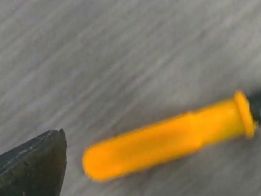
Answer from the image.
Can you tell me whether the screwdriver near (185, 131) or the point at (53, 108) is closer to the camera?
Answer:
The screwdriver near (185, 131)
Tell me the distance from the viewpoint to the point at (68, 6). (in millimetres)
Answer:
180 millimetres
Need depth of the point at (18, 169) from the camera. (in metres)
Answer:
0.113 metres
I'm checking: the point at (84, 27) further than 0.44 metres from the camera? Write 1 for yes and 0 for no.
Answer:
0
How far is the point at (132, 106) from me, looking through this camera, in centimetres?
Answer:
17.5 centimetres
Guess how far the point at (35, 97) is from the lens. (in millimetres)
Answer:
183 millimetres
